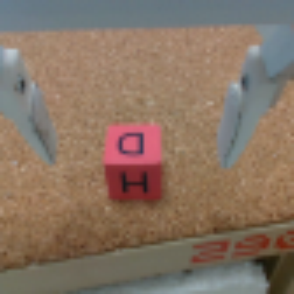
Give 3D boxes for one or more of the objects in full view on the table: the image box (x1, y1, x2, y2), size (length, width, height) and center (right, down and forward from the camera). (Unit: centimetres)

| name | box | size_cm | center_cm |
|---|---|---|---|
| red letter cube | [105, 126, 161, 200] | [3.6, 3.5, 3.5] | [-0.9, 1.1, 24.2] |

